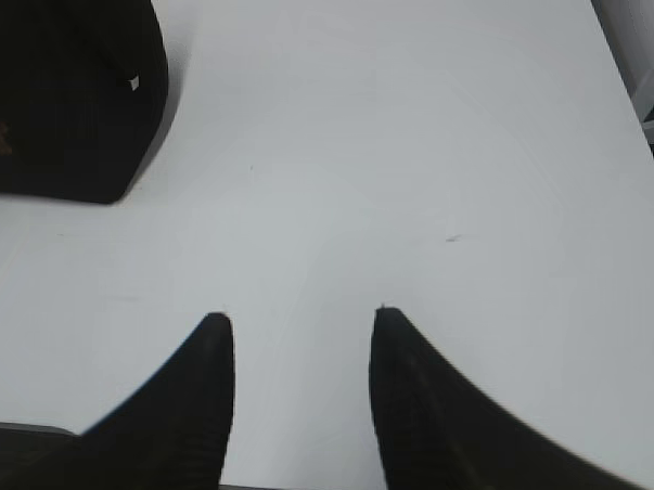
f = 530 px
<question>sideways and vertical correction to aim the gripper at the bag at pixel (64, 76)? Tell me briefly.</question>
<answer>Move 0.151 m to the left and 0.026 m up.</answer>
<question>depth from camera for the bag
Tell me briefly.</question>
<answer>About 0.349 m.</answer>
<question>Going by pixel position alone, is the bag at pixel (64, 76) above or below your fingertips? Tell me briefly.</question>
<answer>In the photo, the bag at pixel (64, 76) is above the fingertips.</answer>
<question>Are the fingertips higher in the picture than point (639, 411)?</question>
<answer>Yes.</answer>
